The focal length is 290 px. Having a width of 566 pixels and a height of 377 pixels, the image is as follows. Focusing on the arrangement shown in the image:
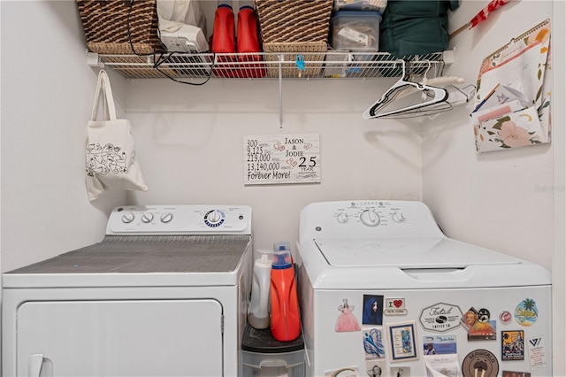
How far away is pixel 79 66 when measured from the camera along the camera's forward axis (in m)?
1.27

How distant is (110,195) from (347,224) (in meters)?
1.23

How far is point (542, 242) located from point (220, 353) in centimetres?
105

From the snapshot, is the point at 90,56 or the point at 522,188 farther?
the point at 90,56

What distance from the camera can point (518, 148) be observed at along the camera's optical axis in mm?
1013

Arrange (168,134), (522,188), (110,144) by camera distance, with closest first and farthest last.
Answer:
(522,188), (110,144), (168,134)

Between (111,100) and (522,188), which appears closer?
(522,188)

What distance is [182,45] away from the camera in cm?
132

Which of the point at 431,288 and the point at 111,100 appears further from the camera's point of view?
the point at 111,100

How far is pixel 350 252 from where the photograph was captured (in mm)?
1075

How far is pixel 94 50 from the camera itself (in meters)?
1.31

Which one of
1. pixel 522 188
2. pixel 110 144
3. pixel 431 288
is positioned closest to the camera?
pixel 431 288

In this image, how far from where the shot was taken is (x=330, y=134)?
171 cm

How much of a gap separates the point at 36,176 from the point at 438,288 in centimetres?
134

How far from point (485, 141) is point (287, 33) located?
0.94 m

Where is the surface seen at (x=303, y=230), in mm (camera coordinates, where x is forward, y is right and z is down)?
(1476, 105, 213)

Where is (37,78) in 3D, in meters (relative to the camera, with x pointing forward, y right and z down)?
(1.02, -0.86, -0.38)

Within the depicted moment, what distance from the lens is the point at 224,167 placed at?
1.70 m

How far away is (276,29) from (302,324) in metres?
1.25

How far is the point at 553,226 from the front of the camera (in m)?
0.87

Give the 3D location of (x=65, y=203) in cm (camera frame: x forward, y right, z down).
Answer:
(116, -87, 6)

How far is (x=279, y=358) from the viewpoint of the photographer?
3.41ft

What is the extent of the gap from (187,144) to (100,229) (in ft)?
2.05
